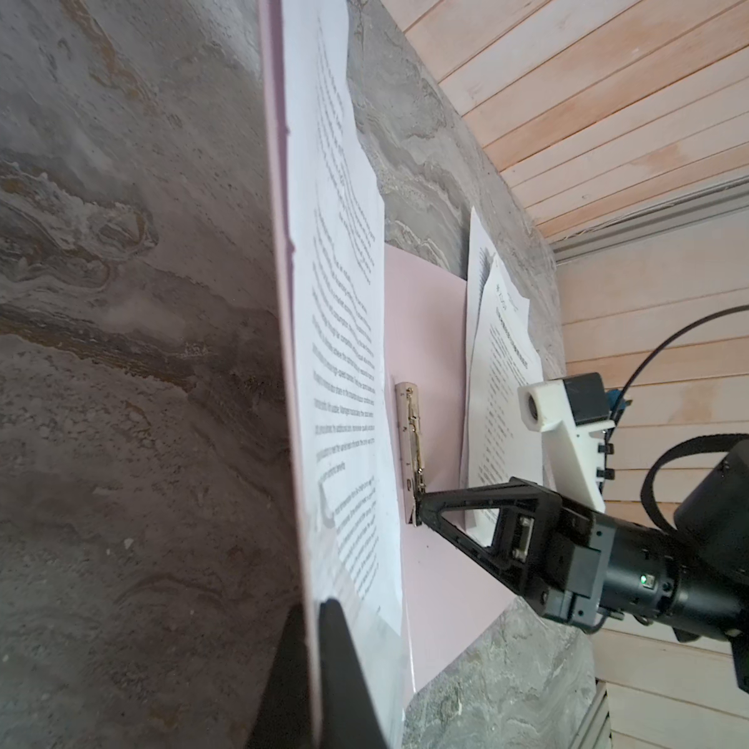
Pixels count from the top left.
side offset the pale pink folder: right: 12.2 centimeters
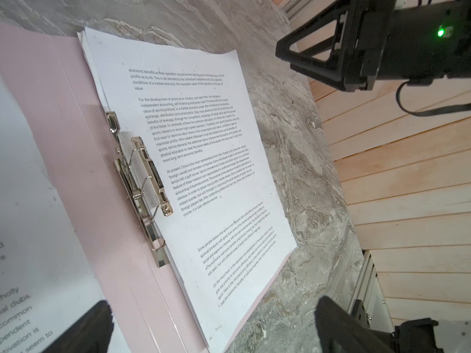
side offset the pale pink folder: left: 12.8 centimeters
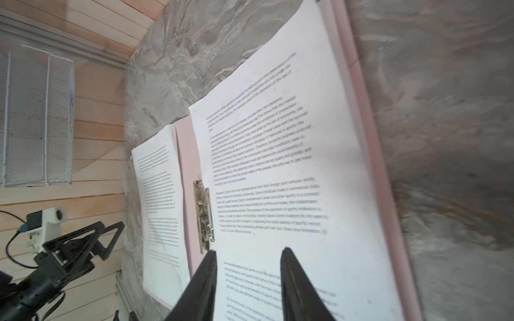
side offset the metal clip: left: 5.2 centimeters
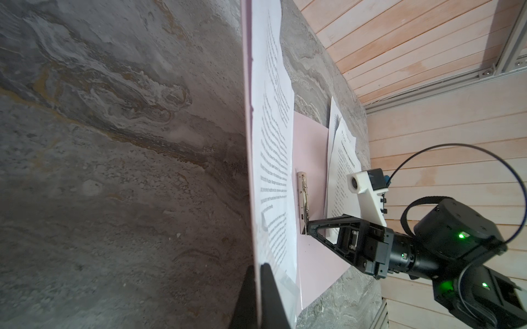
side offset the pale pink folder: right: 12.0 centimeters
